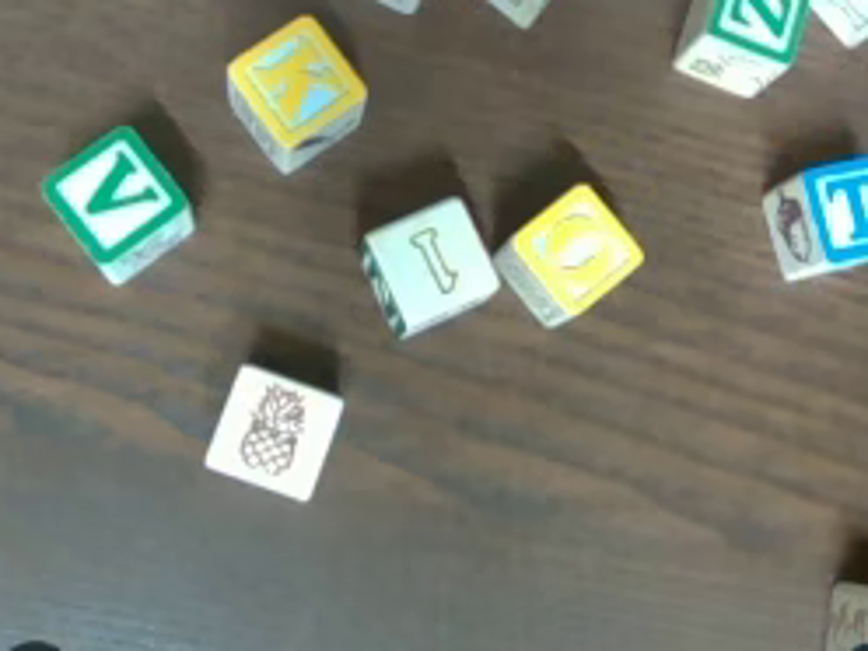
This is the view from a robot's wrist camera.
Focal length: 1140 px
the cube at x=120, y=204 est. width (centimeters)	3.0
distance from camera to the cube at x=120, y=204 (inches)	12.3
